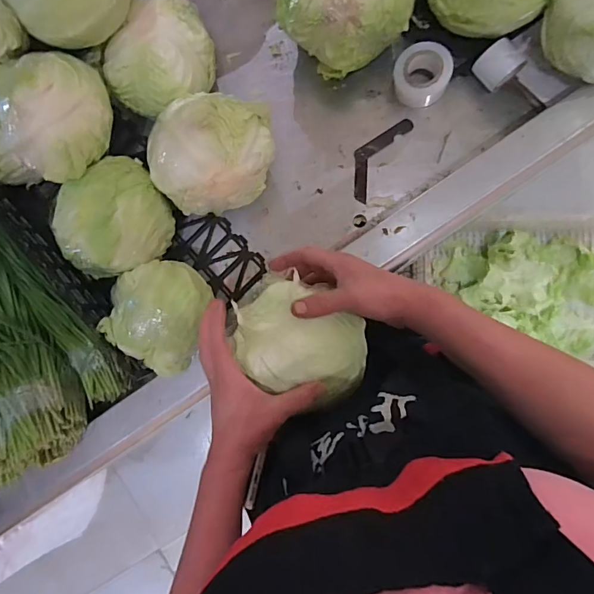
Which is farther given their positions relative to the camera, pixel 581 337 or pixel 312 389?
pixel 581 337

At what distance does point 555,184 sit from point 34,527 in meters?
1.66

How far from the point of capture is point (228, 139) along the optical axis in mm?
464

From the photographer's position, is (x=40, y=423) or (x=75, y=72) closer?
(x=75, y=72)

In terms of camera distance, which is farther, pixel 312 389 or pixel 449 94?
pixel 449 94

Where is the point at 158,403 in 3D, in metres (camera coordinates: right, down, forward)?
(-0.183, 0.139, 0.550)

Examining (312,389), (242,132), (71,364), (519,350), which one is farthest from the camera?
(71,364)

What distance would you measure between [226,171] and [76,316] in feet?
0.89

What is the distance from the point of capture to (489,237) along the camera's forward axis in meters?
1.26

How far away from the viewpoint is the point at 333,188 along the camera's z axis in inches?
23.26

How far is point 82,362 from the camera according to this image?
537mm

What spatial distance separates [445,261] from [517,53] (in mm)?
785

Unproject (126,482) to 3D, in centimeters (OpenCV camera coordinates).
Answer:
(-54.1, 58.1, 132.3)

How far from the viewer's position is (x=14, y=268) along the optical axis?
537 mm

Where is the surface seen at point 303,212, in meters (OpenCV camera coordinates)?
(0.007, -0.119, 0.589)

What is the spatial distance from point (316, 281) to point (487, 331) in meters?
0.18

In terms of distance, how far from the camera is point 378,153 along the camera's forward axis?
1.938 ft

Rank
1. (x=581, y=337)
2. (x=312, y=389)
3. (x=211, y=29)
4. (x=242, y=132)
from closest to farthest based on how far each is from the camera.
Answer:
(x=312, y=389)
(x=242, y=132)
(x=211, y=29)
(x=581, y=337)

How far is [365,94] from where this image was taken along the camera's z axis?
0.59 meters

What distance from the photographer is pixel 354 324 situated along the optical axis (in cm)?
44.5

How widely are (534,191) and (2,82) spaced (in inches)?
57.76

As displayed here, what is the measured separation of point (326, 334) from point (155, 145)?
29.8cm

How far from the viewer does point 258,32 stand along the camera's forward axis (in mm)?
600
